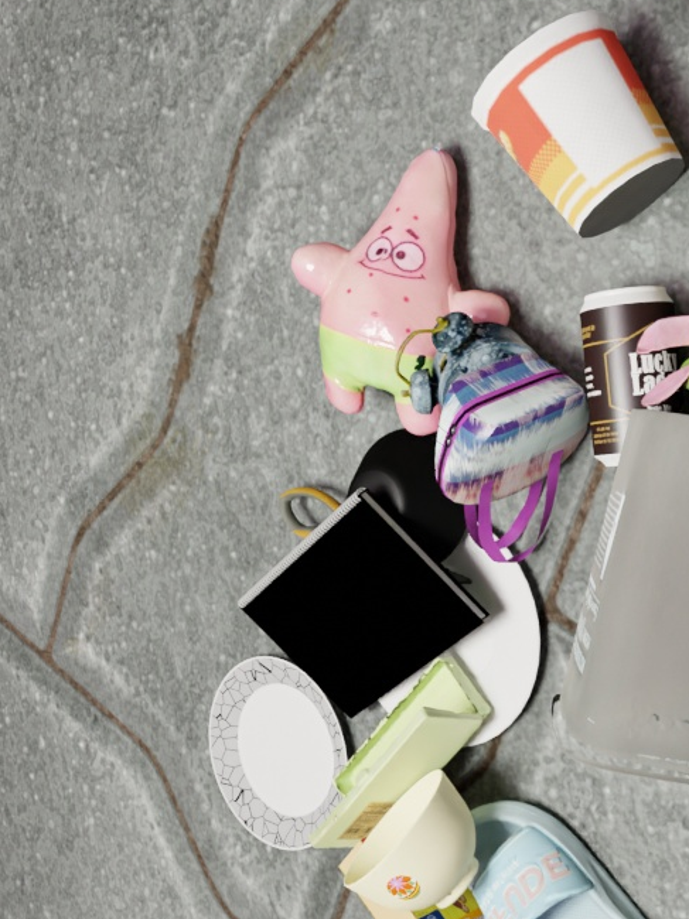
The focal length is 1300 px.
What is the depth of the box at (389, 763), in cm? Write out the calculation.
Edge pixels: (469, 674), (320, 848)
Physical size ≈ 19.9 cm
Size in pixels = √((469 − 320)² + (848 − 674)²) = 229 px
Distance from the camera = focal length × physical size ÷ size in pixels = 1300 × 19.9 ÷ 229 = 113.0 cm
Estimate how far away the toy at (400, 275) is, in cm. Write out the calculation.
Edge pixels: (445, 151), (416, 434)
Physical size ≈ 23.8 cm
Size in pixels = √((445 − 416)² + (434 − 151)²) = 284 px
Distance from the camera = focal length × physical size ÷ size in pixels = 1300 × 23.8 ÷ 284 = 108.9 cm
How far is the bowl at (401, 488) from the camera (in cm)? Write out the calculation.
Edge pixels: (366, 452), (466, 536)
Physical size ≈ 11.0 cm
Size in pixels = √((466 − 366)² + (536 − 452)²) = 131 px
Distance from the camera = focal length × physical size ÷ size in pixels = 1300 × 11.0 ÷ 131 = 109.2 cm
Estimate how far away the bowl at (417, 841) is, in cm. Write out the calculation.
Edge pixels: (365, 902), (465, 802)
Physical size ≈ 11.5 cm
Size in pixels = √((465 − 365)² + (902 − 802)²) = 141 px
Distance from the camera = focal length × physical size ÷ size in pixels = 1300 × 11.5 ÷ 141 = 106.0 cm
